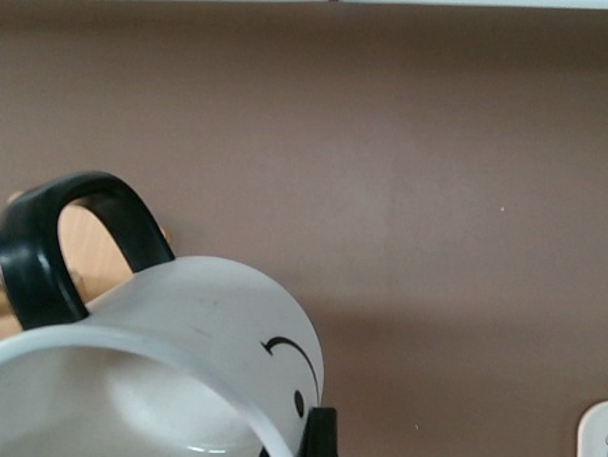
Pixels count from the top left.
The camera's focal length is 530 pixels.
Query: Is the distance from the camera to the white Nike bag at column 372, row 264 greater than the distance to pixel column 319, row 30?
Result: no white Nike bag in this image
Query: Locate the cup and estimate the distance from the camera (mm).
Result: column 142, row 368, 200 millimetres
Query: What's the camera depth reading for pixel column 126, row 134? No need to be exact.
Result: about 530 millimetres
